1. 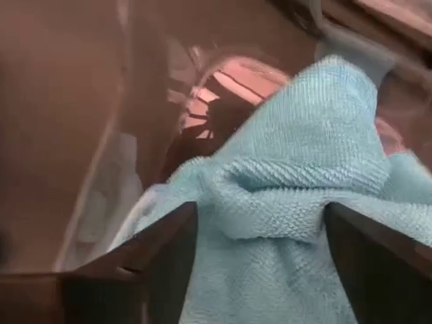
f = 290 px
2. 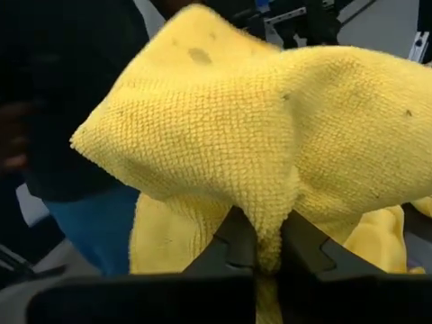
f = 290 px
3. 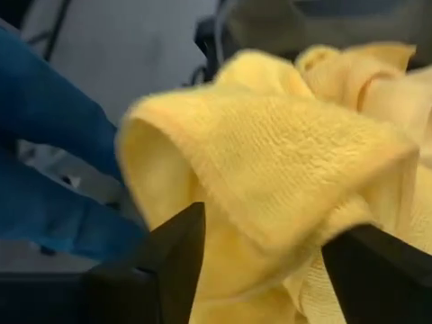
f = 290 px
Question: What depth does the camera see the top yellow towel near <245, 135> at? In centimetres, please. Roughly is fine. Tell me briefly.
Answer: 10 cm or so.

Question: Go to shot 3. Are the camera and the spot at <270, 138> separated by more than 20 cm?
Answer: No

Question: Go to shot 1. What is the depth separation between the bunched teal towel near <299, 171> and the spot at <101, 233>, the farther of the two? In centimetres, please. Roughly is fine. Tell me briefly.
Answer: Something like 11 cm.

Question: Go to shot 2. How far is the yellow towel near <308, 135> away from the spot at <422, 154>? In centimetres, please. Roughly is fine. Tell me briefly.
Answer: 4 cm

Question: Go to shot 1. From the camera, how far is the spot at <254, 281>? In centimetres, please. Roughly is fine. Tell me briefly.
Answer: Roughly 11 cm from the viewpoint.

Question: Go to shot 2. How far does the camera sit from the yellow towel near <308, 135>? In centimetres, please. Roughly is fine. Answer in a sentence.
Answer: Its depth is about 10 cm.

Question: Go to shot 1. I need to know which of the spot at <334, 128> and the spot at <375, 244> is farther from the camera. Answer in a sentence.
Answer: The spot at <334, 128> is farther.

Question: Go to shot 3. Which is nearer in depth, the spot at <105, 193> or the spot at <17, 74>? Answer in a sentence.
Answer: The spot at <17, 74> sits closer.

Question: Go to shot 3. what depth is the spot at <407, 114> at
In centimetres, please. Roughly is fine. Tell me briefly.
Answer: Approximately 15 cm.

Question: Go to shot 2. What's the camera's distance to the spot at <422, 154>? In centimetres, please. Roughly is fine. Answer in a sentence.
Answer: I'd say 10 cm.

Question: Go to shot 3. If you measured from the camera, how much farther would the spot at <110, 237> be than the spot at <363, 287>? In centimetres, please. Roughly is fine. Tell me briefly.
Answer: Around 87 cm deeper.

